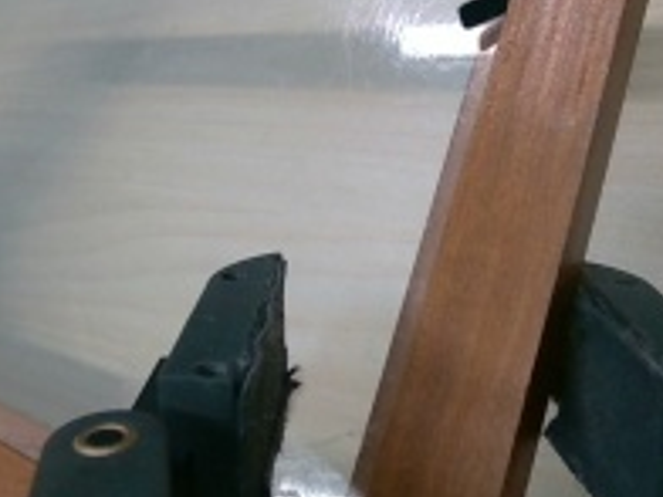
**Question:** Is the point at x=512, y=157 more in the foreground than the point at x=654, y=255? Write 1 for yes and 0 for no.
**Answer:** 1

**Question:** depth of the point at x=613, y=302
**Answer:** 3.3 inches

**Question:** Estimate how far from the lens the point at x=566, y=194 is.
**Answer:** 3.5 inches

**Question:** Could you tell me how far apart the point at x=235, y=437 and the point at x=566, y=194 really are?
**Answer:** 1.9 inches

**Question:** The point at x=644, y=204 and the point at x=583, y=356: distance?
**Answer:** 3.3 inches

